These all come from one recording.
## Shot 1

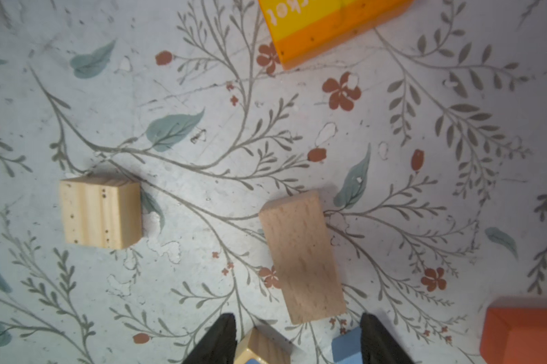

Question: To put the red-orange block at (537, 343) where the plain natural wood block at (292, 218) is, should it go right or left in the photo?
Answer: left

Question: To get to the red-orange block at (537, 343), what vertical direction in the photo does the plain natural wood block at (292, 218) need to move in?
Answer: down

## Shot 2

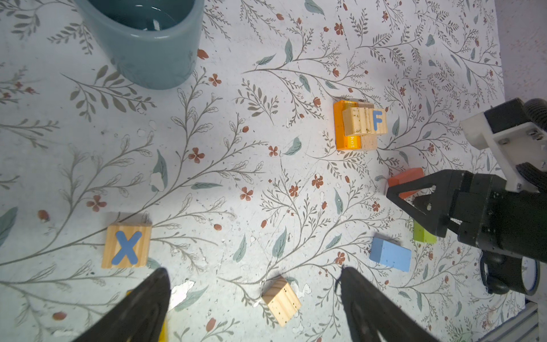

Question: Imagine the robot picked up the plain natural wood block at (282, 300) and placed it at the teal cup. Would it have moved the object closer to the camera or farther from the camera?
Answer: closer

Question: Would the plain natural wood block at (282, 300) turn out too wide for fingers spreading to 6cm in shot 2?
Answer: nope

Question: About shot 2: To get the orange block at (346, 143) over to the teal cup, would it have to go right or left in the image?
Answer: left

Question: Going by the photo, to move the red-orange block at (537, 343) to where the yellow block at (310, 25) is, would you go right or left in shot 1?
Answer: left

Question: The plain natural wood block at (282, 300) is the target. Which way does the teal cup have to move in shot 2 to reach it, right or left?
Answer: right

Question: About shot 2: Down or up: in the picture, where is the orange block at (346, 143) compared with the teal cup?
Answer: down

